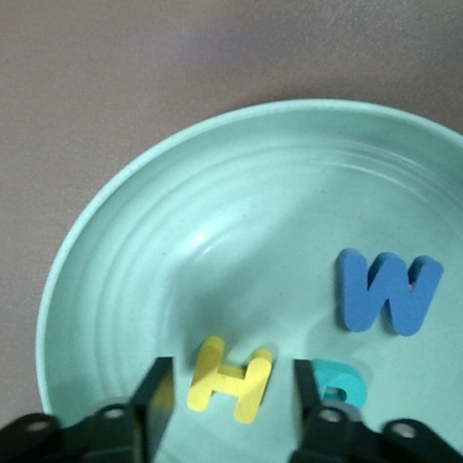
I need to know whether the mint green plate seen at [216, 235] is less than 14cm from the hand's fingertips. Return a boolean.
true
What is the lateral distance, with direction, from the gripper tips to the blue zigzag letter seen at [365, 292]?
51mm right
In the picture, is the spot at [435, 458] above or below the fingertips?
below
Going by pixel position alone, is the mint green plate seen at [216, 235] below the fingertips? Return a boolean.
false
